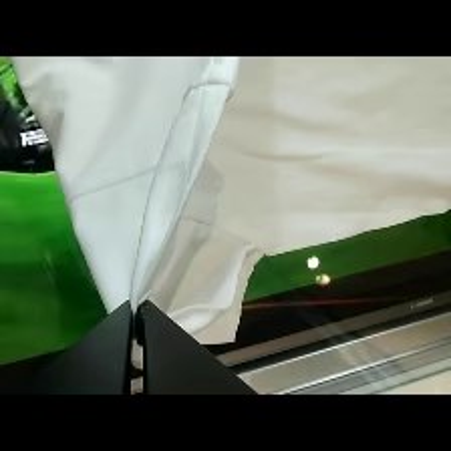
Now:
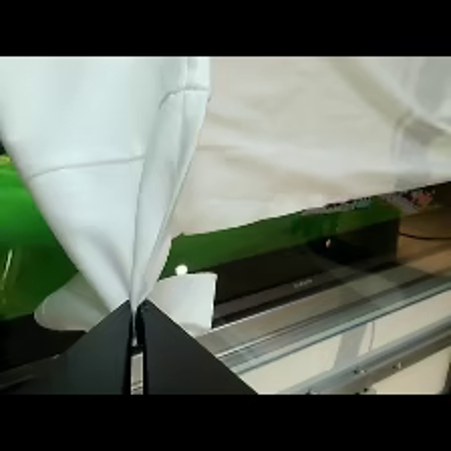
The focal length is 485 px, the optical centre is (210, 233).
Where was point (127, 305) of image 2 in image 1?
on the gripper
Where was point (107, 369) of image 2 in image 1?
on the gripper
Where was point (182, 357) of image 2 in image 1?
on the gripper
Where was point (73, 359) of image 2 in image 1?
on the gripper
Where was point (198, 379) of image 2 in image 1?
on the gripper
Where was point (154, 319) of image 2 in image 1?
on the gripper
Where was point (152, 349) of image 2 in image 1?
on the gripper
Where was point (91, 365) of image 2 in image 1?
on the gripper
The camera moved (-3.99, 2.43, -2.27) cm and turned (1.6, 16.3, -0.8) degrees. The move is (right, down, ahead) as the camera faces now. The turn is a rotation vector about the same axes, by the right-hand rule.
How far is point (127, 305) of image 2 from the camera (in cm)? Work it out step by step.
Match in image 1: it moves with the camera, so can't triangulate
Estimated depth: about 15.3 cm
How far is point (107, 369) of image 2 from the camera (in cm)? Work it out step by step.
Match in image 1: it moves with the camera, so can't triangulate
Estimated depth: about 11.1 cm
